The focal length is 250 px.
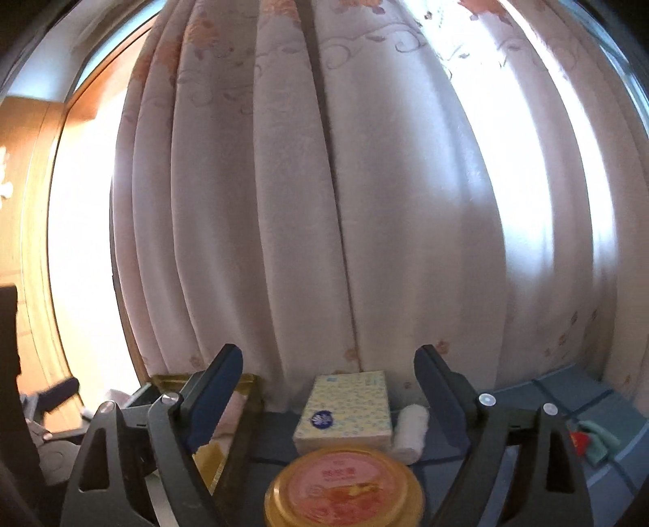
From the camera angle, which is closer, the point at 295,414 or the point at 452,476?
the point at 452,476

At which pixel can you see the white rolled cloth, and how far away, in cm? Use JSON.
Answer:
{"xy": [412, 432], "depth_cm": 21.4}

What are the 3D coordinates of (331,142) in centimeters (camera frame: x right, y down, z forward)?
(0.5, -15.9, 25.9)

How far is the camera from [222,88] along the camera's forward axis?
25.9cm

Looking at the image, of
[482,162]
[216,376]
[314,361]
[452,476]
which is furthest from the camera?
[314,361]

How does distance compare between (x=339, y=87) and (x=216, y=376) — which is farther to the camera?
(x=339, y=87)

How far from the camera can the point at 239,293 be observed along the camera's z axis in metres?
0.303

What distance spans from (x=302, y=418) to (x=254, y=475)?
88mm

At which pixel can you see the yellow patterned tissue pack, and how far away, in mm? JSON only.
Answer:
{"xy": [345, 410], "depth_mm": 238}

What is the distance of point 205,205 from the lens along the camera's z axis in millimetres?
272

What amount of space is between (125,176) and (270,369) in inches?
14.71

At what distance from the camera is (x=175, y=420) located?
0.056 meters

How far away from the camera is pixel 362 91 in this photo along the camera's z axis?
0.756ft

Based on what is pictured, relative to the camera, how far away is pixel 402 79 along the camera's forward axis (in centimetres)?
21.1

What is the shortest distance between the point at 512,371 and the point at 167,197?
55.4 cm

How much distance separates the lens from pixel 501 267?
0.238m

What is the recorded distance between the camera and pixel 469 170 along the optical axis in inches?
8.70

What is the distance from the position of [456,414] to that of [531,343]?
1.040ft

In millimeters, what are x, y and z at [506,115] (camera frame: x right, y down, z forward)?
(238, -217, 212)
